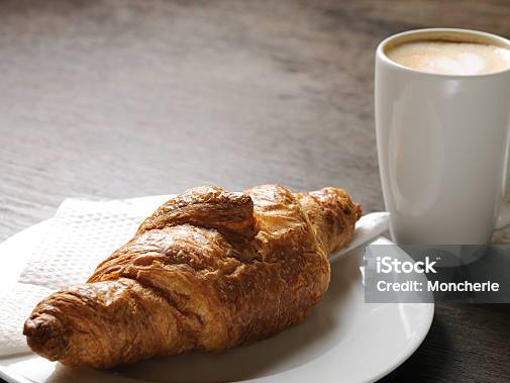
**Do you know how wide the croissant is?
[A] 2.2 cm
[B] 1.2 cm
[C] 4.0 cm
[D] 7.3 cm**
[D] 7.3 cm

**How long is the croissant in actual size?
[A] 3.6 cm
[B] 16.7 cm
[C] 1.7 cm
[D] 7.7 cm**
[B] 16.7 cm

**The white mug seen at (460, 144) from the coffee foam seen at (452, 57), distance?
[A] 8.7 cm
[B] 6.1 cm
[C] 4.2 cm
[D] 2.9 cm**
[B] 6.1 cm

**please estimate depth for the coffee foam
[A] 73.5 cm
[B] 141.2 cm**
[A] 73.5 cm

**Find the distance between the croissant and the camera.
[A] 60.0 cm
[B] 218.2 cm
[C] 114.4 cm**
[A] 60.0 cm

